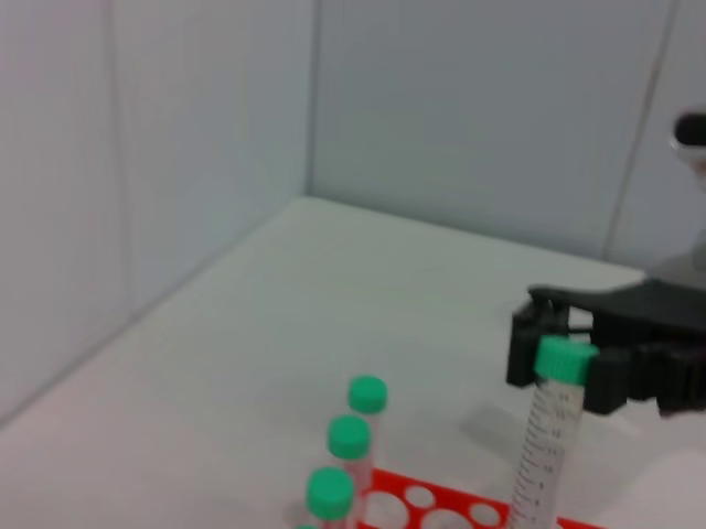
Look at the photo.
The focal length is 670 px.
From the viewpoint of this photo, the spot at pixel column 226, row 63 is 63.7 cm away.
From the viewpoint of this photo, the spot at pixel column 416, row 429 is 51.7 cm away.
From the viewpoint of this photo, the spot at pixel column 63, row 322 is 51.2 cm away.
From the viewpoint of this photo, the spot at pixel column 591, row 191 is 81.1 cm away.
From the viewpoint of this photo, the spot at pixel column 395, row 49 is 80.4 cm away.
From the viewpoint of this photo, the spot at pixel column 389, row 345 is 61.4 cm away.
